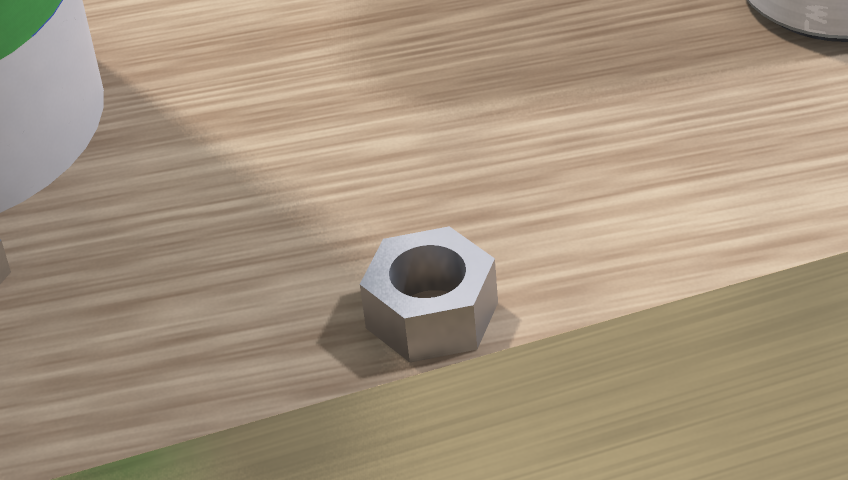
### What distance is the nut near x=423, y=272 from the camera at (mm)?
The depth is 442mm.

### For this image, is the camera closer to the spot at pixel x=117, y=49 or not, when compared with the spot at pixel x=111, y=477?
No.

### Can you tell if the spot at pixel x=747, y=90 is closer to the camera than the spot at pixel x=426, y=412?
No.

